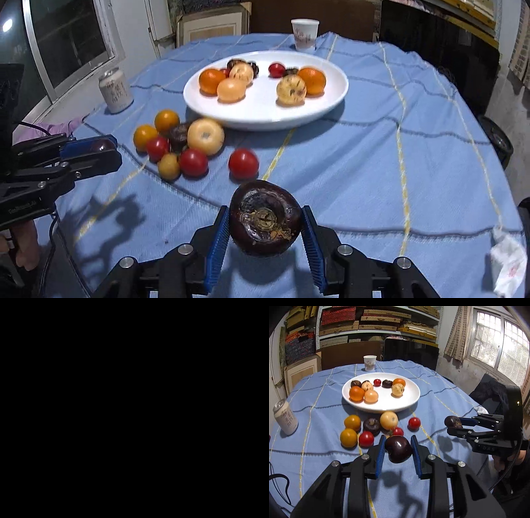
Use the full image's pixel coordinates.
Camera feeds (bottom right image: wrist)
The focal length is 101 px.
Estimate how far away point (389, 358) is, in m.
1.219
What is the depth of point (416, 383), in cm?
45.1
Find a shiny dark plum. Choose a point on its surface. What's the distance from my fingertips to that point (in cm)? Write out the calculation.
Where the fingertips would meet: at (397, 439), depth ~ 13.1 cm
Shiny dark plum: at (398, 449), depth ~ 10.3 cm
Ahead = object depth - fingertip depth = 10.3 - 13.1 = -2.8 cm
Right of the fingertips ~ 0.1 cm
Down from the fingertips ~ 0.3 cm
Straight-line distance = sqrt(ahead**2 + right**2 + down**2) = sqrt((-2.8)**2 + 0.1**2 + 0.3**2) = 2.8 cm
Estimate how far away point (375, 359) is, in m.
0.477
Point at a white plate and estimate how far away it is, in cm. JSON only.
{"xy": [381, 405], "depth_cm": 28.4}
